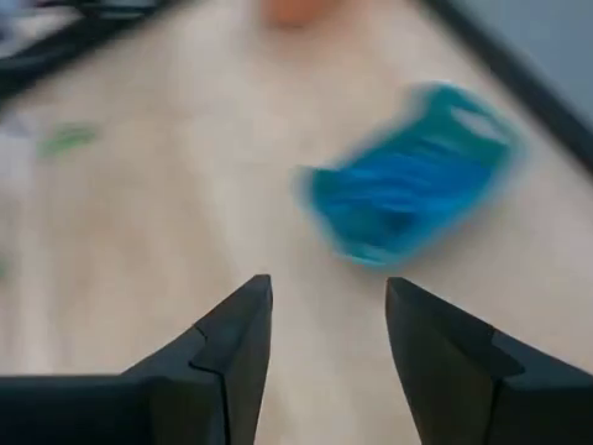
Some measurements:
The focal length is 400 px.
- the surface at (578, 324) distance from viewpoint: 11 inches
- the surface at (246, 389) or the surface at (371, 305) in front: The surface at (246, 389)
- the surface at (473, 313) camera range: 12 inches
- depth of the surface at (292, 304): 13 inches
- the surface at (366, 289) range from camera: 13 inches
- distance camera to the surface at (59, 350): 15 inches
